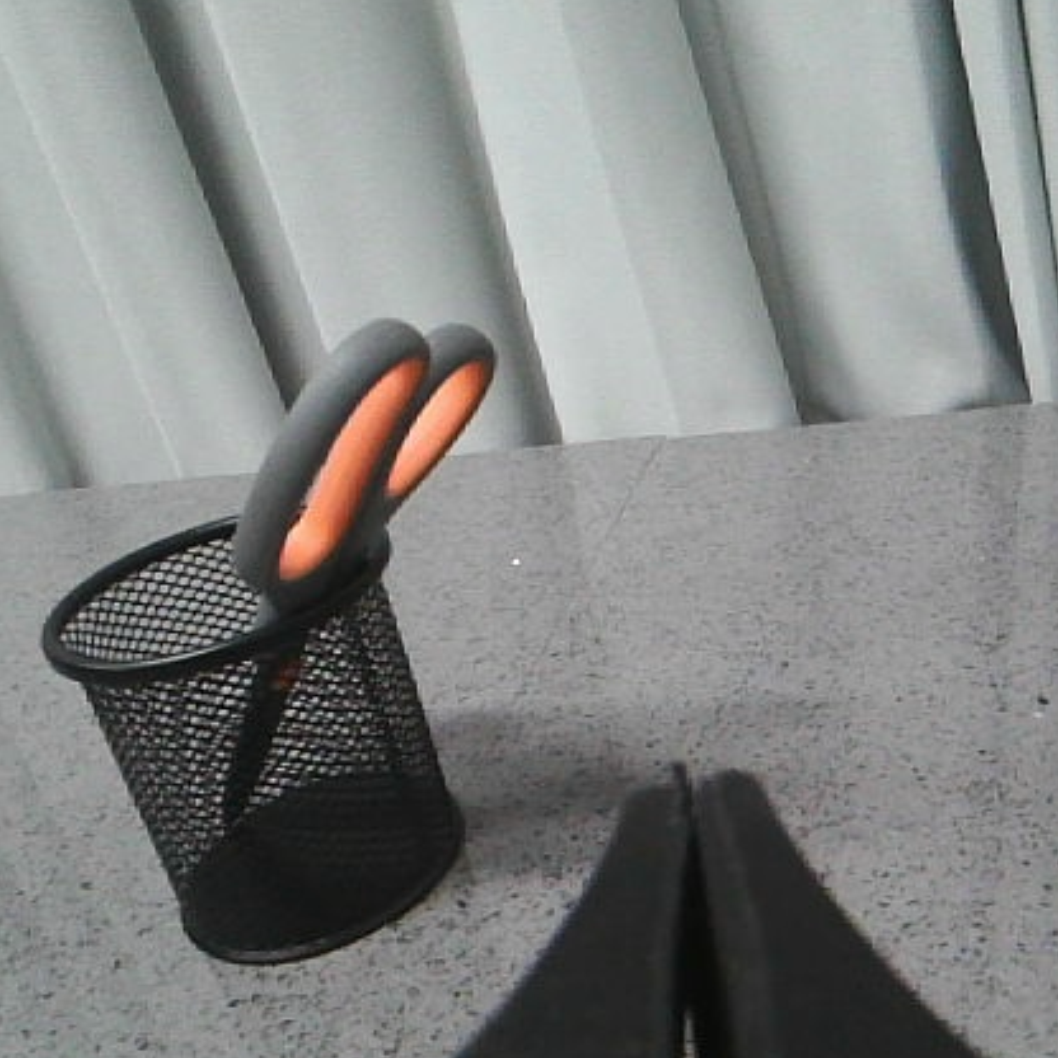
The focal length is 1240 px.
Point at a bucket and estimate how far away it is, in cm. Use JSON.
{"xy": [255, 743], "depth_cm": 30.9}
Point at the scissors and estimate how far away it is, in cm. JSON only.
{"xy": [359, 464], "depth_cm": 27.9}
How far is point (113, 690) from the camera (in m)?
0.301
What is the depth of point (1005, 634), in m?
0.420
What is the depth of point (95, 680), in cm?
30.0
